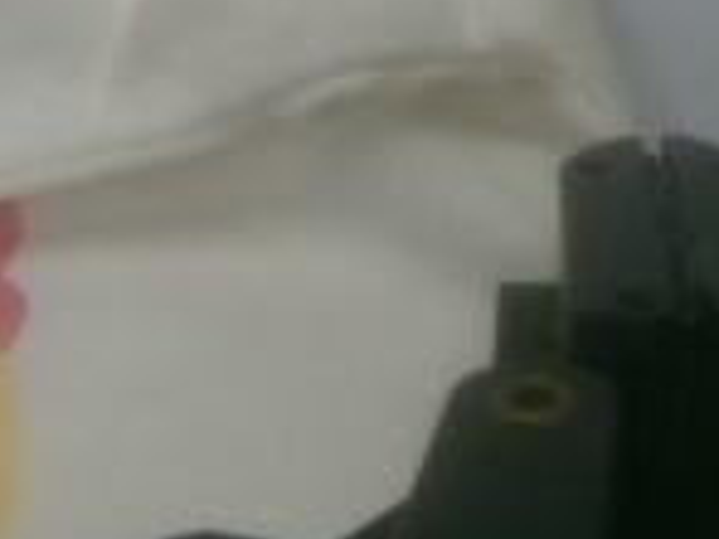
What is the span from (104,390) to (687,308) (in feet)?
0.269

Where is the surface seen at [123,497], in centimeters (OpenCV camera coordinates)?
(-2.6, 2.5, 12.9)

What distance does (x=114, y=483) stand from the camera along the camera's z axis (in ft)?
0.429

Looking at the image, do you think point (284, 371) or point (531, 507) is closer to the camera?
point (531, 507)

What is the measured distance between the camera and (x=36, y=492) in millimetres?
135

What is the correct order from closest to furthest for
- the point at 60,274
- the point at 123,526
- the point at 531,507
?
the point at 531,507
the point at 123,526
the point at 60,274

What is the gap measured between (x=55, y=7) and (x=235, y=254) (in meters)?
0.052

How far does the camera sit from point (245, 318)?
0.444 ft

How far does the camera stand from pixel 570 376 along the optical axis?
0.074m

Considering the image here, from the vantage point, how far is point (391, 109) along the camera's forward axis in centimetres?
13.4

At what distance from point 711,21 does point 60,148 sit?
0.088 metres

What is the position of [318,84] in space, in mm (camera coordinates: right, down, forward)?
(-5, -23, 131)

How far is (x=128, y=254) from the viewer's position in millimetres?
146

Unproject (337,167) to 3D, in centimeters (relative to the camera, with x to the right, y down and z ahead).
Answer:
(-0.2, -1.3, 13.5)

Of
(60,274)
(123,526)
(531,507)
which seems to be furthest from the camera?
(60,274)

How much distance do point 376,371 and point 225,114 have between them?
3.9 cm

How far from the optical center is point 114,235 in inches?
5.80

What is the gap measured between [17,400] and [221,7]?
0.056 m

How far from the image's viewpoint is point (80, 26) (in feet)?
0.518

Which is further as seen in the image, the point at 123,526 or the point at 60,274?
the point at 60,274

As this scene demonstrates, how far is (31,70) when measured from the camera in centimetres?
15.9
